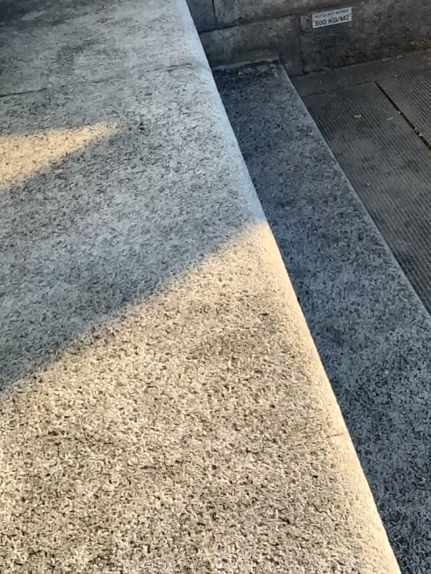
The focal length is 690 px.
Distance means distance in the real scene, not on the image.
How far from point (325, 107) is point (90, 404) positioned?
232 cm

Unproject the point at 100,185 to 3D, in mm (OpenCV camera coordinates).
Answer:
(-225, -199, 1375)

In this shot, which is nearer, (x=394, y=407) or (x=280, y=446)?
(x=280, y=446)

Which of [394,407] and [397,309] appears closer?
[394,407]

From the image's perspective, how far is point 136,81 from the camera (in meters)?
1.76

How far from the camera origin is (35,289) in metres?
1.14

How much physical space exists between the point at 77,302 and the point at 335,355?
0.79m

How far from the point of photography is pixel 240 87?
2988 mm

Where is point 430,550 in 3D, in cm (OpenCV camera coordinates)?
(41, 50, 129)

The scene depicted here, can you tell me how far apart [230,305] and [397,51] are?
260 cm

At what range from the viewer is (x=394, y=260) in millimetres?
2097

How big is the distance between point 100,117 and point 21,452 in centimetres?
95

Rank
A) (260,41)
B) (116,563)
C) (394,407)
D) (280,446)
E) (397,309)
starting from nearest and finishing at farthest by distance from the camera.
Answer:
(116,563) → (280,446) → (394,407) → (397,309) → (260,41)

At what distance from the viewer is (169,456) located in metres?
0.85

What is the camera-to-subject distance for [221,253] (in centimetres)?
116

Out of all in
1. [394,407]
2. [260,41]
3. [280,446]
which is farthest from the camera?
[260,41]

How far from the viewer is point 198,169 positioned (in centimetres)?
137

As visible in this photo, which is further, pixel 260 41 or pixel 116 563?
pixel 260 41

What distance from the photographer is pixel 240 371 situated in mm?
948

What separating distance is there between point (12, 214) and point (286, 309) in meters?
0.60

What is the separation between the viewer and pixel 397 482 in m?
1.41

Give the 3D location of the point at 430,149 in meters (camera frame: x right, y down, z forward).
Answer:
(0.81, -0.52, 2.58)

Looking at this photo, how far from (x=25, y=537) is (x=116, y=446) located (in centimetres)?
15
